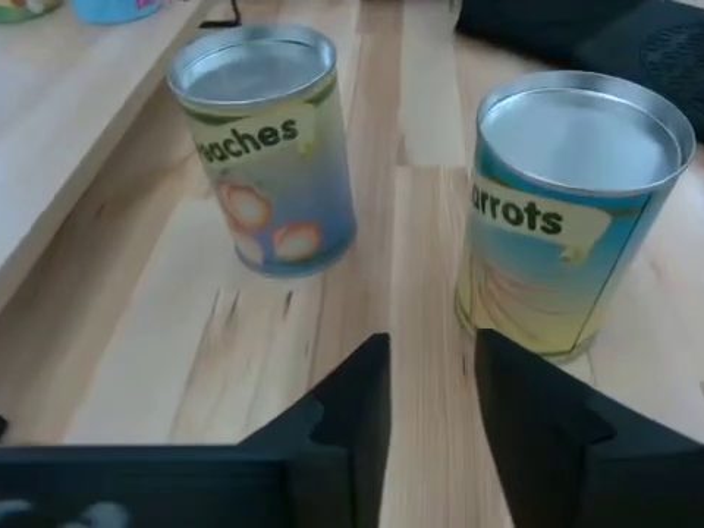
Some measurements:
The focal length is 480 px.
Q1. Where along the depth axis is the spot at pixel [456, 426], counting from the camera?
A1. 18.7cm

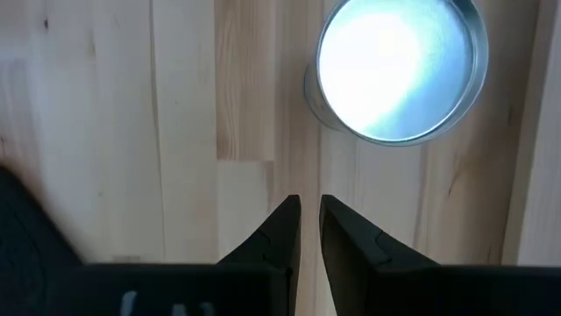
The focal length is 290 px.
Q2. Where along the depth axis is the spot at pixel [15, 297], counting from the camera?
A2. 21.8cm

